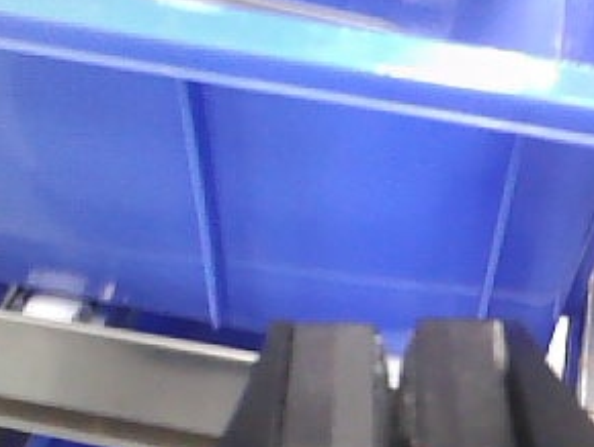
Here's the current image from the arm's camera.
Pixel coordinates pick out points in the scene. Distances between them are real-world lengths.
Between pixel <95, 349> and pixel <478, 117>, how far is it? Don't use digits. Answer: twenty-two centimetres
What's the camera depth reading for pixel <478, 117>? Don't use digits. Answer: twenty-seven centimetres
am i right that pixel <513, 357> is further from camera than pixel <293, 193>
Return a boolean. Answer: false
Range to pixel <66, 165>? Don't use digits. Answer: thirty-five centimetres
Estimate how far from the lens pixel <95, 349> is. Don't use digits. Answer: forty-two centimetres
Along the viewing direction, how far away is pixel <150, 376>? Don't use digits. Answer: forty-three centimetres
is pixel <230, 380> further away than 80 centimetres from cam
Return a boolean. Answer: false
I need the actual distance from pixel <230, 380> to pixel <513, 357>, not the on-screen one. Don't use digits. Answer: thirty-two centimetres
